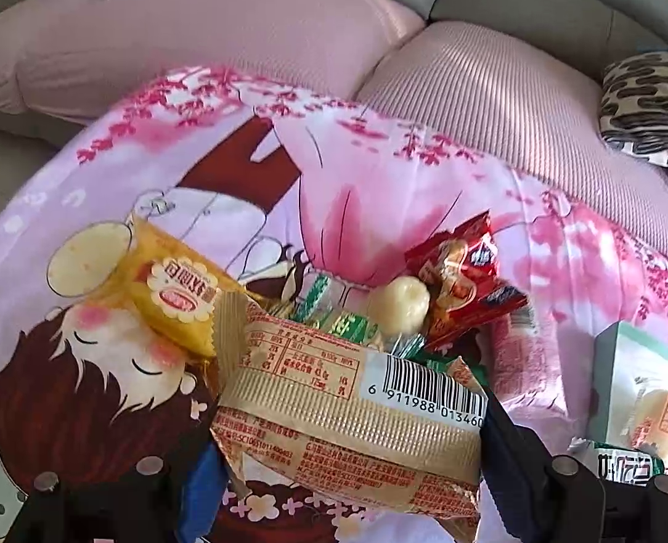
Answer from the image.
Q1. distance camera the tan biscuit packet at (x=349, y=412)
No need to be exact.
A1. Approximately 87 mm.

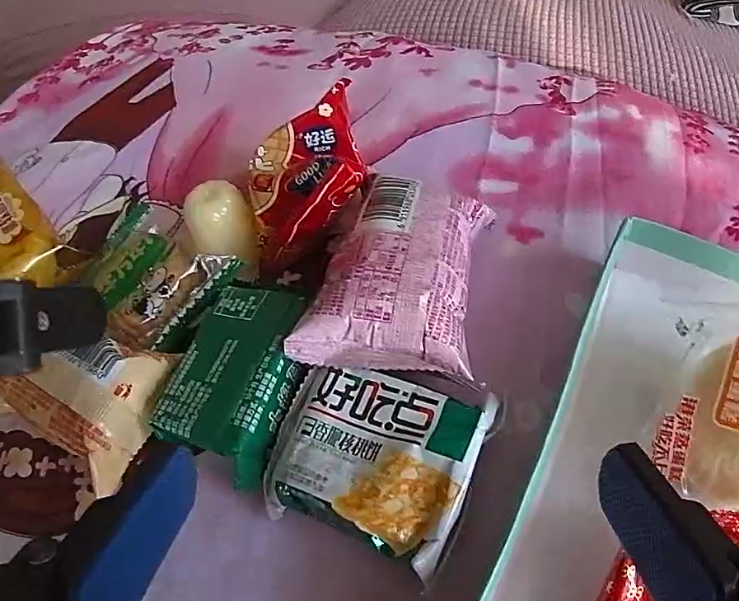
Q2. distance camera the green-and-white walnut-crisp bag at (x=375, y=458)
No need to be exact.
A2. Approximately 149 mm.

